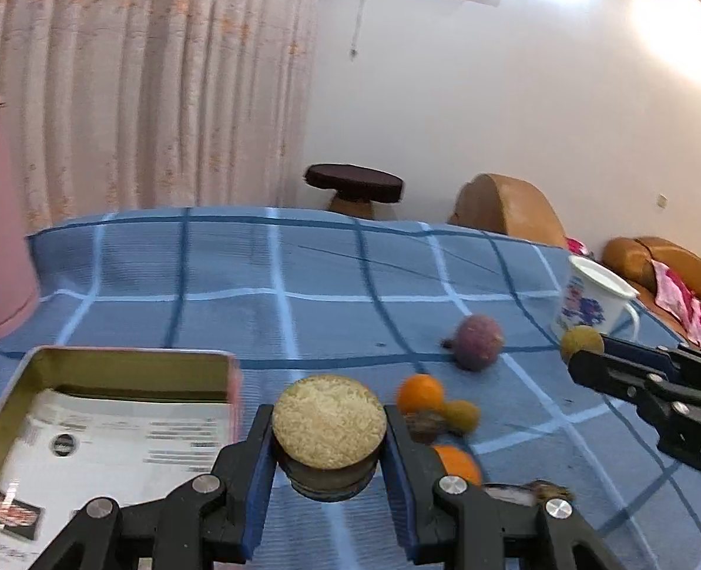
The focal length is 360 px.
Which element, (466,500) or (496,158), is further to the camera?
(496,158)

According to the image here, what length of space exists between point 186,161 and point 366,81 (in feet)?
5.115

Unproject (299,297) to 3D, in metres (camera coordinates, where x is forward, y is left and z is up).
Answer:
(0.367, 0.051, -0.013)

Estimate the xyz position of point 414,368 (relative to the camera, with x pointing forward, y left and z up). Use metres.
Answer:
(0.299, -0.055, -0.070)

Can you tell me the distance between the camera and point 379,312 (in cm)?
37.6

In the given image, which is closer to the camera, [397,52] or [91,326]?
[91,326]

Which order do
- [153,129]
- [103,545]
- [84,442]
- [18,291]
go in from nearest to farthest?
[103,545] → [84,442] → [18,291] → [153,129]

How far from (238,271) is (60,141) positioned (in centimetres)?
92.3

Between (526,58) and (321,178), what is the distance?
5.707 ft

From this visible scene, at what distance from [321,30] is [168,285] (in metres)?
2.582

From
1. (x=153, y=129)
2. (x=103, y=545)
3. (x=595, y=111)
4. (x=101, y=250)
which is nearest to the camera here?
(x=103, y=545)

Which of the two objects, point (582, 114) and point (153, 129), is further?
point (582, 114)

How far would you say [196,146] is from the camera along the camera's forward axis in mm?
1395

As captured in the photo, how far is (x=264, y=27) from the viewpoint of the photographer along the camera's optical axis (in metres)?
1.620

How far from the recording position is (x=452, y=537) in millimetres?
61

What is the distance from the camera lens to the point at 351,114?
242.2 cm

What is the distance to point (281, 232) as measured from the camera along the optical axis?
41.4cm

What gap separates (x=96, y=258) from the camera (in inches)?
13.12

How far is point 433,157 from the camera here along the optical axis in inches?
96.58

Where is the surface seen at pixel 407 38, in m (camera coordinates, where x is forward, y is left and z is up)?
(2.096, -0.427, 1.745)

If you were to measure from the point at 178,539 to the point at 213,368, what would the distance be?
169 millimetres

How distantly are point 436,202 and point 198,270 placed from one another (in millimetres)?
2432

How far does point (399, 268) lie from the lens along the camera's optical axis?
44.1cm
